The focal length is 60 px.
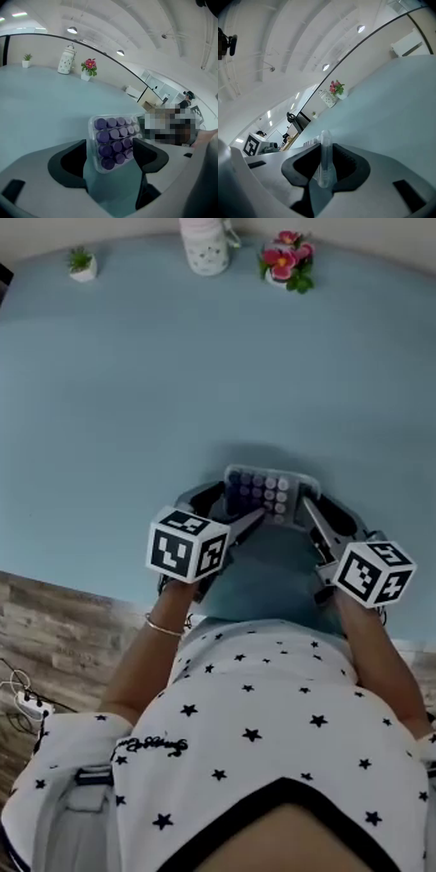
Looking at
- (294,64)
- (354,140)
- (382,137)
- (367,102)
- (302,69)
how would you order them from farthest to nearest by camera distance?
(302,69) > (294,64) > (367,102) > (354,140) > (382,137)

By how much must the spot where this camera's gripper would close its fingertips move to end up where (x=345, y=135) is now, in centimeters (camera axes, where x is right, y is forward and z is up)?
(5.9, 6.7, -2.0)

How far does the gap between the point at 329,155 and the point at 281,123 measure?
610.3 centimetres

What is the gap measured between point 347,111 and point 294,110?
5.72 m

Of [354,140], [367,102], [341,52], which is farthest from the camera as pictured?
[341,52]

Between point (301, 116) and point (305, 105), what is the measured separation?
26.6 centimetres

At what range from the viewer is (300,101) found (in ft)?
18.19

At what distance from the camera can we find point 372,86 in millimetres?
257

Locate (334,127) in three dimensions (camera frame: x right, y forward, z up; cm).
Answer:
(3.3, 25.7, -7.7)

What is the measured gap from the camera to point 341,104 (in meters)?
0.42

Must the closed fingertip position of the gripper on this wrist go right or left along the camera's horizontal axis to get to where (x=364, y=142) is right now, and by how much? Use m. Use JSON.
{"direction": "right", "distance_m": 0.082}

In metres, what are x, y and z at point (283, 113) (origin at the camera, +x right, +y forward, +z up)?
(-3.447, 4.485, -0.337)

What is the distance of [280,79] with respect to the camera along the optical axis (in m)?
2.73

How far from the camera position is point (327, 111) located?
0.57 m

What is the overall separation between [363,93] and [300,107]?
5.79 m

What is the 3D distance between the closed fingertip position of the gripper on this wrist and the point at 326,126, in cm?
23.8

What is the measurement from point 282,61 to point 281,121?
4461mm

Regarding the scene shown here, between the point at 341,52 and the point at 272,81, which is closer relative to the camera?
the point at 272,81

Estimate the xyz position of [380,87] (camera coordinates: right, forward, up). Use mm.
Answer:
(209, 199, 85)

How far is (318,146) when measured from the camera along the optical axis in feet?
0.31

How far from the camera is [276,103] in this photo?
223.9 cm

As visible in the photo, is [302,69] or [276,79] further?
[302,69]

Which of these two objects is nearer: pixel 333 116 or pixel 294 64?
pixel 333 116

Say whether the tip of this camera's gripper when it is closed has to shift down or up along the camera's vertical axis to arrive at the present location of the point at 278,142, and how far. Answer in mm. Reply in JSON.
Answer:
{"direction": "down", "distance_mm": 1884}

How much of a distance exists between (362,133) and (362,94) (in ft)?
0.72

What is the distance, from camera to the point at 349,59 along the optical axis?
0.43 metres

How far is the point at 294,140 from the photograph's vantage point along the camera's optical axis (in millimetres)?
1195
